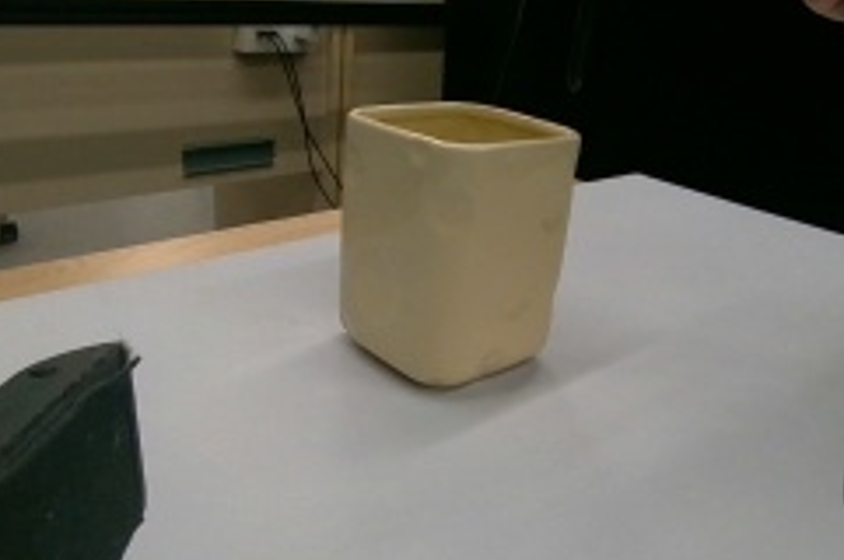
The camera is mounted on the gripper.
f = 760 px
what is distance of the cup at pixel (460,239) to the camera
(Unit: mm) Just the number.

297

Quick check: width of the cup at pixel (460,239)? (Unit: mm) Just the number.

99

